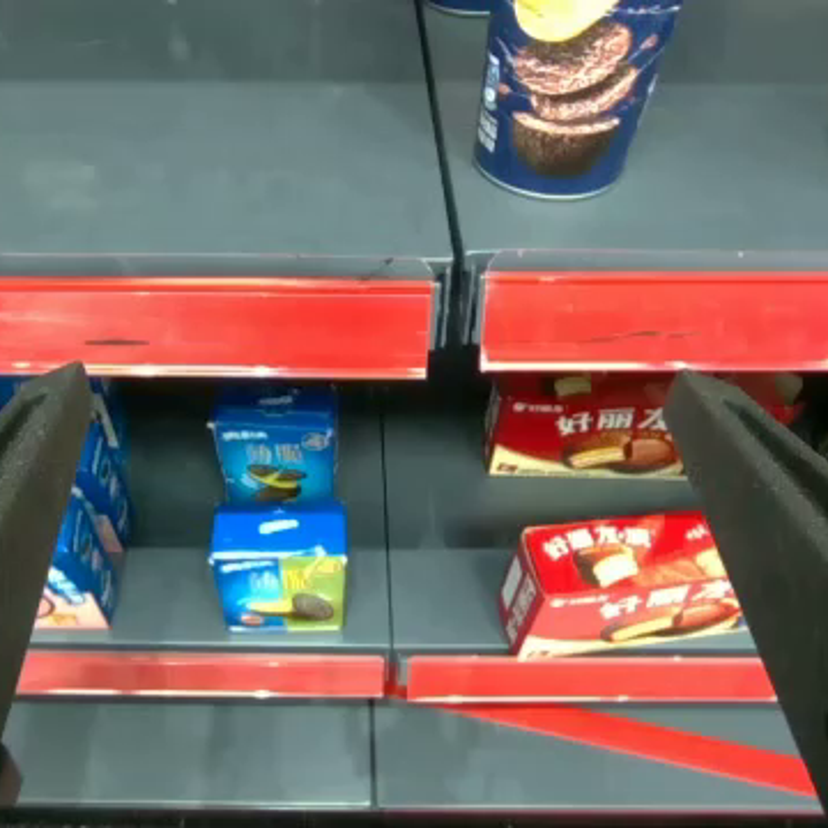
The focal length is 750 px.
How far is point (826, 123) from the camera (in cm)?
37.0
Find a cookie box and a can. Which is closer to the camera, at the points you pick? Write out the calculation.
Cookie box: pixel (279, 543), depth ≈ 54.0 cm
Can: pixel (571, 47), depth ≈ 28.7 cm
Comparison: 28.7 < 54.0
Answer: can
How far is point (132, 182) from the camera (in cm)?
34.1
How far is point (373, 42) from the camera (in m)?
0.431
